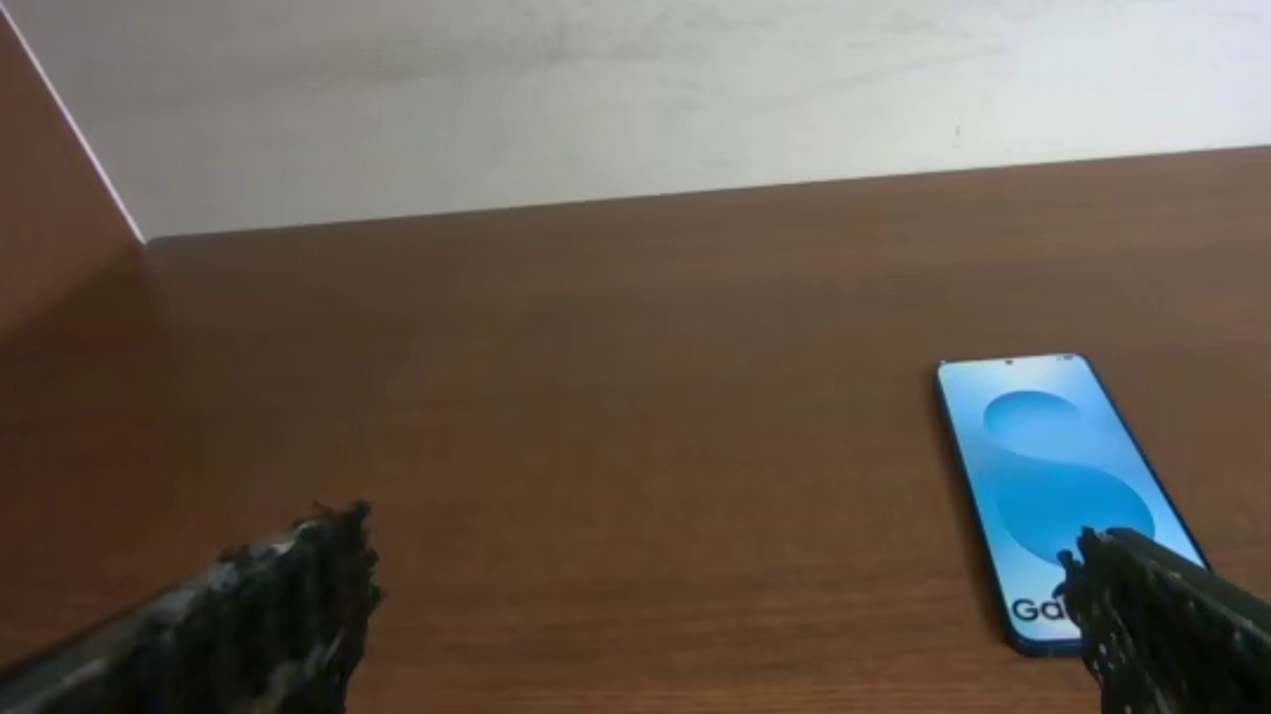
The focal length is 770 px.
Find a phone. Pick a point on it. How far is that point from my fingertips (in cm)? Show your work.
Where the fingertips would meet: pixel (729, 562), depth: about 9.5 cm
Phone: pixel (1062, 479), depth: about 31.4 cm
Forward = object depth - fingertip depth = 31.4 - 9.5 = 21.9 cm
Right of the fingertips: about 13.5 cm
Down from the fingertips: about 4.4 cm
Distance = sqrt(forward^2 + right^2 + down^2) = sqrt(21.9^2 + 13.5^2 + 4.4^2) = 26.1 cm
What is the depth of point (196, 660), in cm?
6.9
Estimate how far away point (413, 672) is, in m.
0.279
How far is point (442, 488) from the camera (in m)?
0.362
